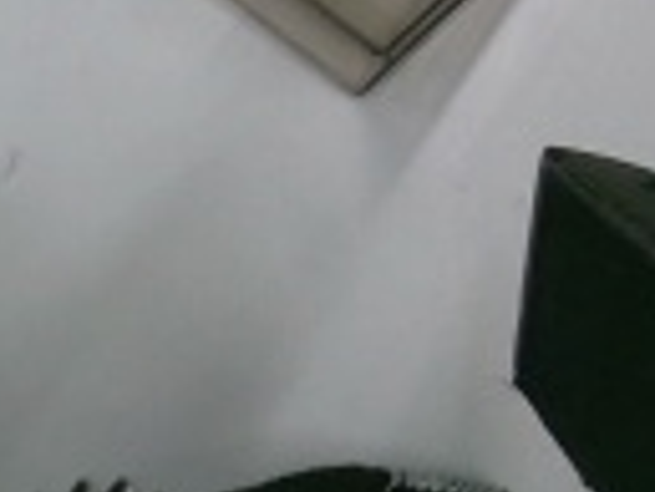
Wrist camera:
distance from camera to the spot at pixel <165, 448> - 125 millimeters.
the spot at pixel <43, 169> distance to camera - 129 millimeters.
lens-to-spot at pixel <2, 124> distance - 128 millimeters.
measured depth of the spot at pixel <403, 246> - 143 millimeters.
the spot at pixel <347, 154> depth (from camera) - 144 millimeters.
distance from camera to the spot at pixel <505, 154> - 152 millimeters.
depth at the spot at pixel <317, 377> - 134 millimeters.
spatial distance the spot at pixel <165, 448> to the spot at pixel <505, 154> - 60 millimeters.
